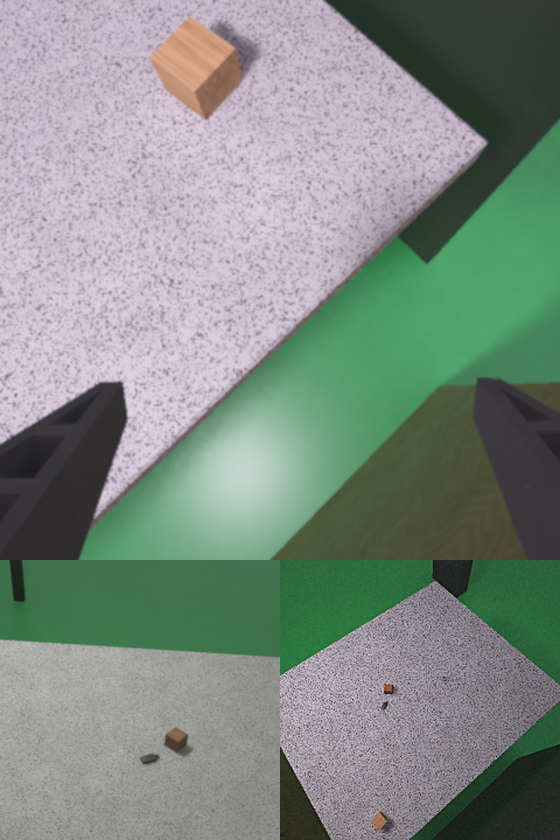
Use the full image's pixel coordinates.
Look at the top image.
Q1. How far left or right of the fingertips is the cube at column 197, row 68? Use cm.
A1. Just about 5.0 cm to the left.

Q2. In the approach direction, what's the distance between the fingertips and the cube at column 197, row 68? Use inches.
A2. Approximately 7.9 in.

